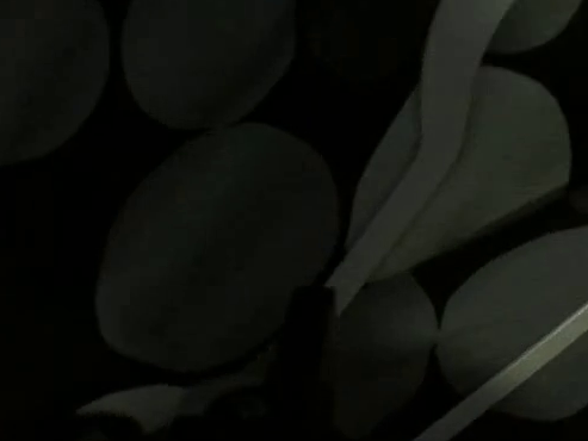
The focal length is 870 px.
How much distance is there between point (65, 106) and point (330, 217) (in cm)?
8.6

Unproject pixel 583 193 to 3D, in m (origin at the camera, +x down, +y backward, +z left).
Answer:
(-0.009, -0.296, -0.101)

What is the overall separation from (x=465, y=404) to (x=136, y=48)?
175mm

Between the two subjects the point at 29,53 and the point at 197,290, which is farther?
the point at 197,290

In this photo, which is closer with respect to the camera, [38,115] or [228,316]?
[38,115]

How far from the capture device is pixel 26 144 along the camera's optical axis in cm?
26.1

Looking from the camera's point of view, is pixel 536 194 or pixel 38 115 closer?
pixel 38 115

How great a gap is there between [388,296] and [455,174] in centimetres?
4.9

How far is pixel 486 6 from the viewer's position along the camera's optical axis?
268 mm

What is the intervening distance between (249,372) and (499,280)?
0.305 ft

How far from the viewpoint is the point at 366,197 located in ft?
0.94

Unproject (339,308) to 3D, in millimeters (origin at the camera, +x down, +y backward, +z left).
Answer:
(30, -304, -16)

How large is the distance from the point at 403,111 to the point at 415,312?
2.94 inches

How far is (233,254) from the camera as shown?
0.28 m

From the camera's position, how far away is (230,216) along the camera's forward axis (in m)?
0.28

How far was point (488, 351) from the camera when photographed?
12.49 inches

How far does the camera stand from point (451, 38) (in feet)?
0.89

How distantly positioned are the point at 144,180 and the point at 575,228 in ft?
0.48

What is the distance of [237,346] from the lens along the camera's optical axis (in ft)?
0.98

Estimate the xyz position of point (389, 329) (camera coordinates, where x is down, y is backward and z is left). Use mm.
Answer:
(39, -309, -34)

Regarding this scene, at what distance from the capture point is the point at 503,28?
0.890 ft
